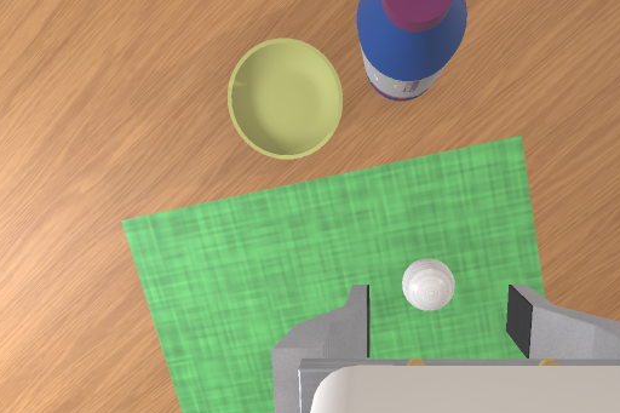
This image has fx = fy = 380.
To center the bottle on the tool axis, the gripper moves one centimetre to the left and eleven centimetres up.
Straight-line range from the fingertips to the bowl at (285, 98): twenty centimetres.
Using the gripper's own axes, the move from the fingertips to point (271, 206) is eleven centimetres to the left, two centimetres up and fifteen centimetres forward.
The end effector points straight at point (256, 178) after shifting twelve centimetres to the left and four centimetres up.
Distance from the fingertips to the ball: eleven centimetres.
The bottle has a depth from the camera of eighteen centimetres.
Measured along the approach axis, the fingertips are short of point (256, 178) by fifteen centimetres.
